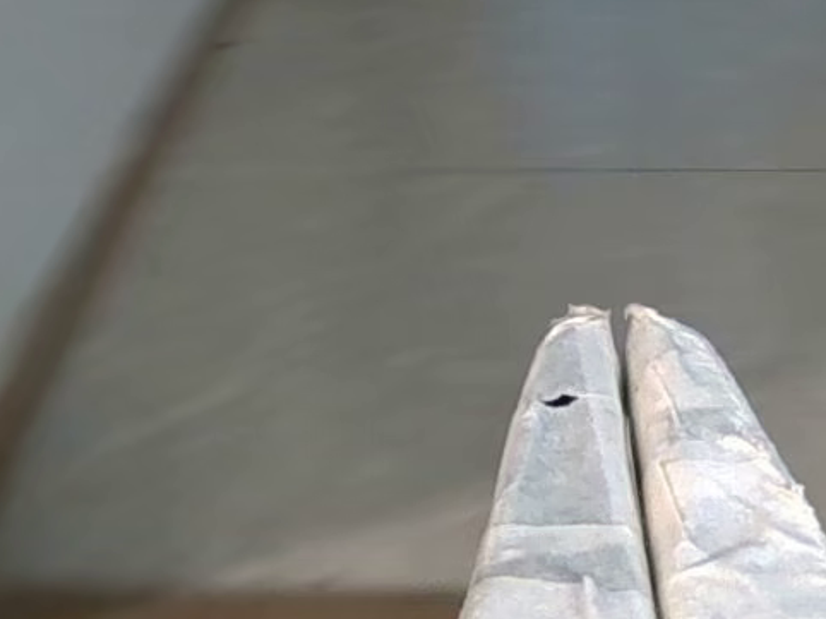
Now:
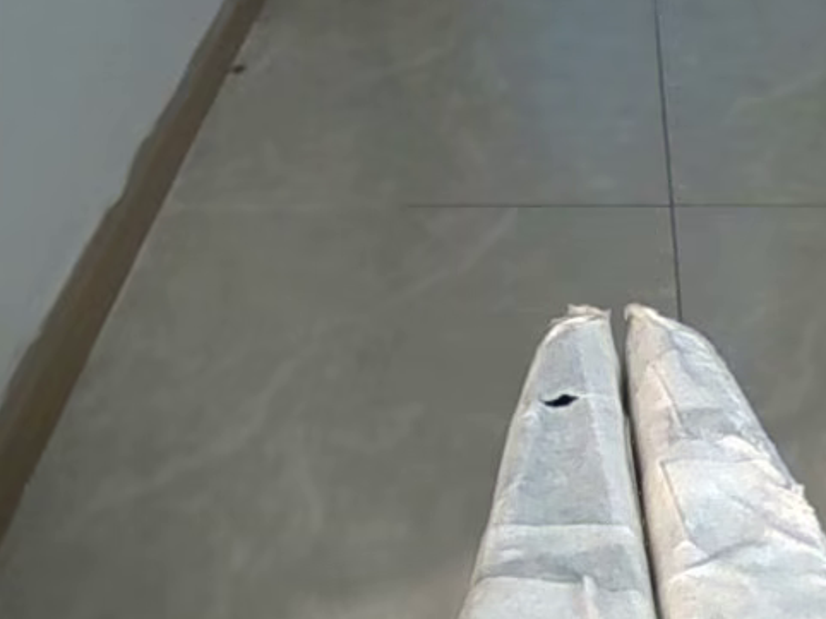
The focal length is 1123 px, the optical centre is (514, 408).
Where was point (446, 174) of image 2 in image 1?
[434, 141]
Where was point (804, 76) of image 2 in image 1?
[781, 49]
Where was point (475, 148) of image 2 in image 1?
[463, 117]
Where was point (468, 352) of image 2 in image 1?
[456, 306]
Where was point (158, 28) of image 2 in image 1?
[155, 0]
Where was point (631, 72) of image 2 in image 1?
[614, 46]
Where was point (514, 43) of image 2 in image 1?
[501, 19]
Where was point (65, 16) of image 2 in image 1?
out of view
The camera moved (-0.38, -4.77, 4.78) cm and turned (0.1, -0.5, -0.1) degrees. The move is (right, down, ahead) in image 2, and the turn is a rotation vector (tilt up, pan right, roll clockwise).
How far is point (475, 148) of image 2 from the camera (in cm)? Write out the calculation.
In image 1: (463, 117)
Lens distortion: small
Without the rotation = (463, 117) rotated by (-0.1, 0.5, 0.1) degrees = (473, 119)
Disparity in y = 119 − 148 = -29 px
Pixels from centre = 119 − 408 = -289 px
Depth = (focal length × move down − pixels from centre × move ahead) ÷ disparity = (1123 × (-4.77) − (-289) × 4.78) ÷ (-29) = (-5356.71 − (-1381.42)) ÷ (-29) = -3975.29 ÷ (-29) = 137.1 cm
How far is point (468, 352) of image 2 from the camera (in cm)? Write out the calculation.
In image 1: (456, 306)
Lens distortion: small
Without the rotation = (456, 306) rotated by (-0.1, 0.5, 0.1) degrees = (466, 308)
Disparity in y = 308 − 352 = -44 px
Pixels from centre = 308 − 408 = -100 px
Depth = (focal length × move down − pixels from centre × move ahead) ÷ disparity = (1123 × (-4.77) − (-100) × 4.78) ÷ (-44) = (-5356.71 − (-478)) ÷ (-44) = -4878.71 ÷ (-44) = 110.9 cm
